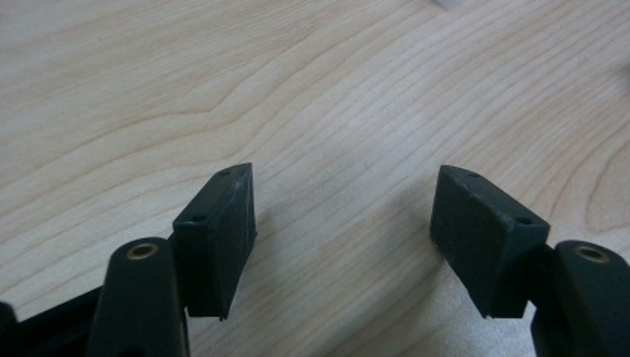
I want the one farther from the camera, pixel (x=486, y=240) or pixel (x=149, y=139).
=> pixel (x=149, y=139)
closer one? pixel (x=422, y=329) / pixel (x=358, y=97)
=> pixel (x=422, y=329)
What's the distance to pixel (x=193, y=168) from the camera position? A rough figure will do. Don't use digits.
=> one hundred twenty-one millimetres
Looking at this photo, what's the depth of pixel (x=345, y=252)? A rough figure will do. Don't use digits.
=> one hundred six millimetres
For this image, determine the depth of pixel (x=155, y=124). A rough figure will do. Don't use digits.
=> one hundred thirty-one millimetres
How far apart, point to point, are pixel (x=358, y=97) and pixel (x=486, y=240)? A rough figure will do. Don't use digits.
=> eighty-three millimetres
